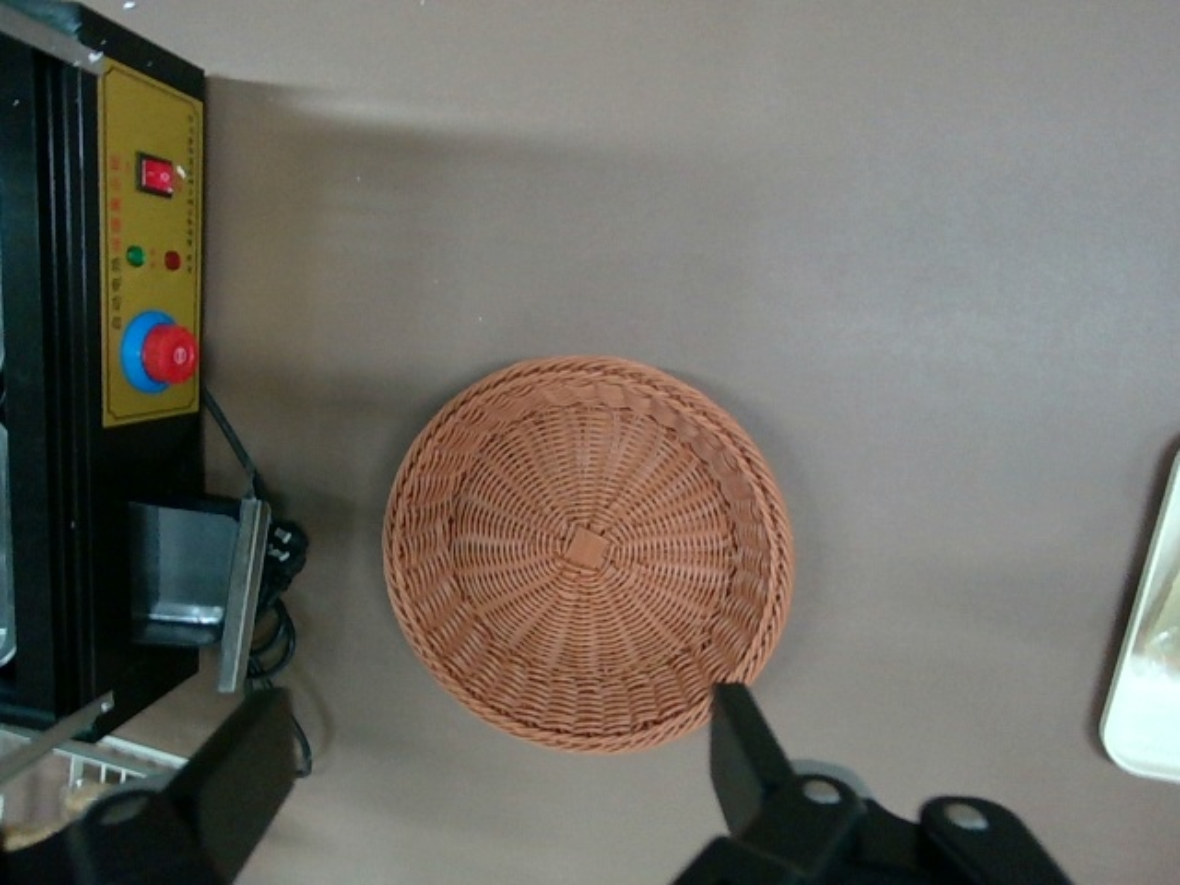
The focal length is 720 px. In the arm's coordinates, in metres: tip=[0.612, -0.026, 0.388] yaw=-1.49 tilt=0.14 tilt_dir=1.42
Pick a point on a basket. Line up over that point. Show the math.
Basket: at (585, 550)
Where the gripper would land: (645, 456)
Gap right in the picture ≈ -0.046 m
Gap up in the picture ≈ -0.074 m
Picture right, in the arm's axes = (cos(yaw), sin(yaw)) = (cos(-1.49), sin(-1.49)) = (0.081, -0.997)
Picture up, in the arm's axes = (-sin(yaw), cos(yaw)) = (0.997, 0.081)
Move = gap right · picture right + gap up · picture up = -0.046 · (0.081, -0.997) + (-0.074) · (0.997, 0.081) = (-0.078, 0.040) m
New position = tip + move = (0.612, -0.026) + (-0.078, 0.040) = (0.534, 0.014) m
Distance to move = √((-0.078)² + 0.040²) = 0.088 m
Lined up already (within 0.02 m)? 0.088 ≥ 0.02, so no
